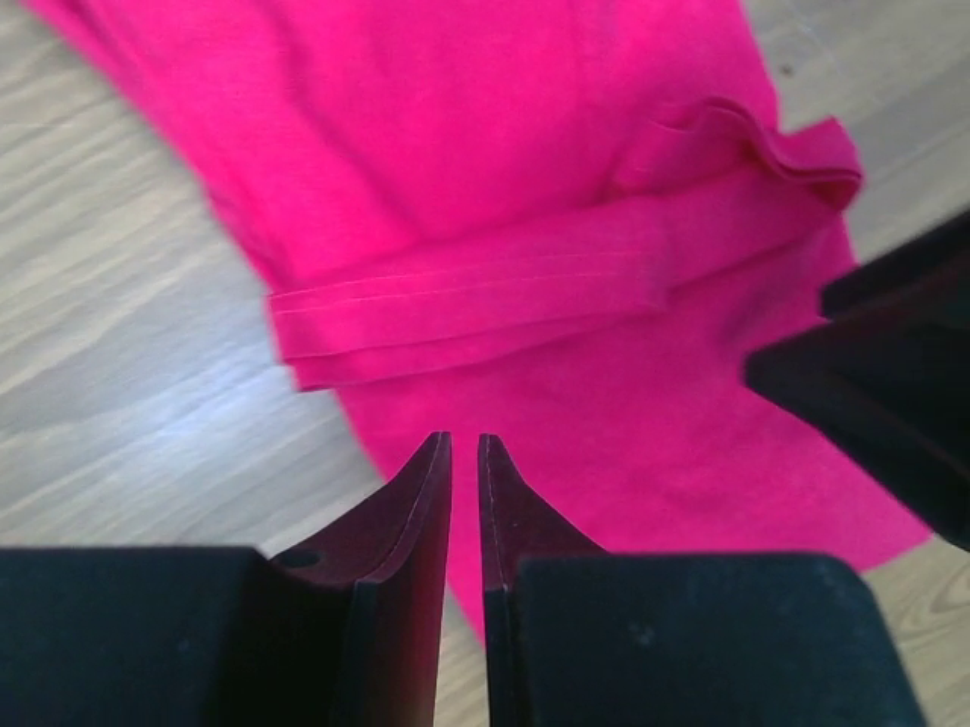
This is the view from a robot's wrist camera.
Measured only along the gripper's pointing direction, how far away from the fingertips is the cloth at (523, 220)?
about 9.7 centimeters
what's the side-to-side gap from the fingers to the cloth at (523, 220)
1.9 centimeters right
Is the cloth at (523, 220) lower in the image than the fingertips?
no
